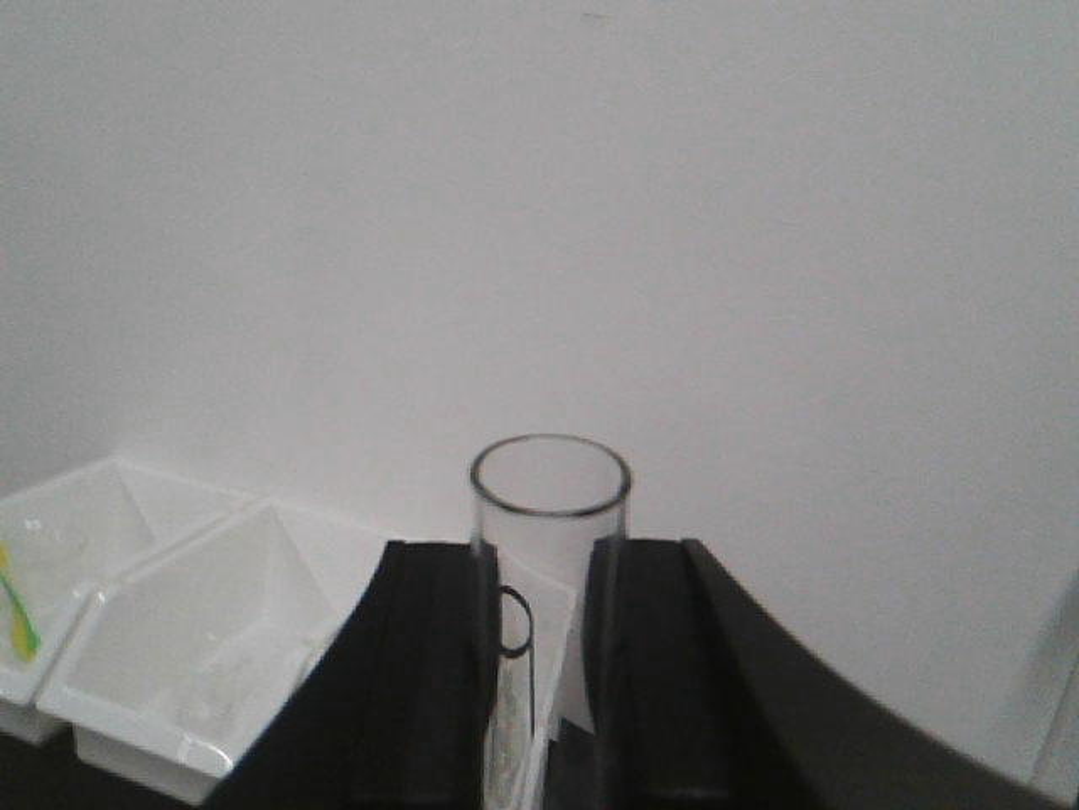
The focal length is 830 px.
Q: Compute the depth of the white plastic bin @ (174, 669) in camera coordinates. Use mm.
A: Its depth is about 616 mm.
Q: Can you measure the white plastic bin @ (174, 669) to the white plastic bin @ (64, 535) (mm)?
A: They're about 169 mm apart.
